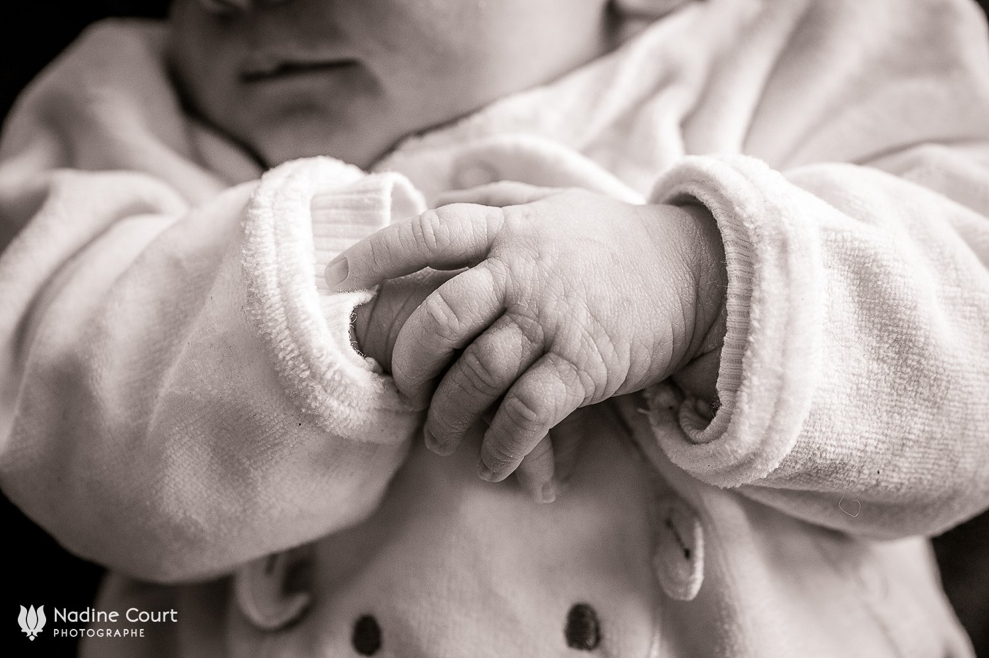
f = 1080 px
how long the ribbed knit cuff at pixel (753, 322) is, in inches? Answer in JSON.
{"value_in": 2.1}
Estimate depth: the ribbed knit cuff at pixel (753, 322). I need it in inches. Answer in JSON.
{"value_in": 7.0}
